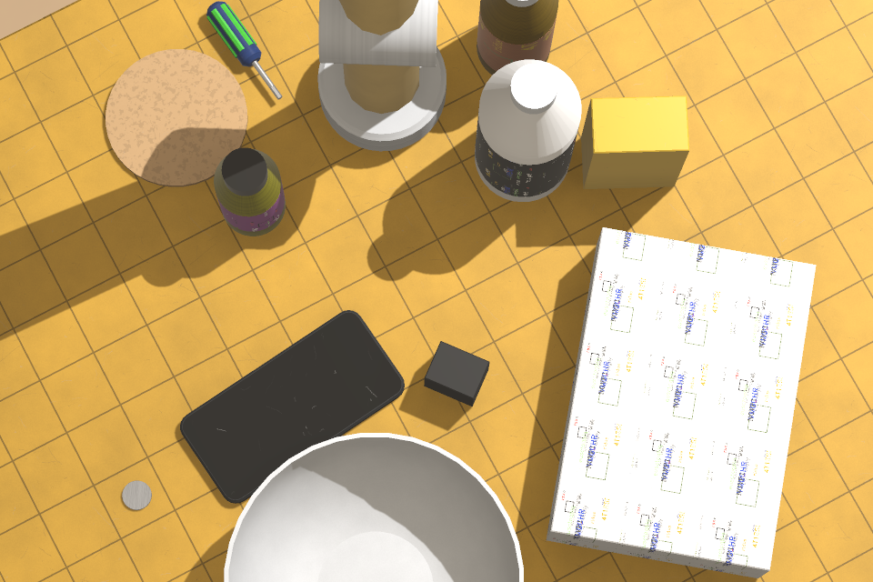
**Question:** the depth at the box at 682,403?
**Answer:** about 1.67 m

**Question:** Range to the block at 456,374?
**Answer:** about 1.69 m

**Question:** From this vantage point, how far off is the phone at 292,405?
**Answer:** about 1.71 m

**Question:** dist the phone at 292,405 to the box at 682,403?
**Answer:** about 0.27 m

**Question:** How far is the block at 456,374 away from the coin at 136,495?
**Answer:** about 0.23 m

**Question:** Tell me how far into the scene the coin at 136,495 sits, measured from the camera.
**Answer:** about 1.71 m

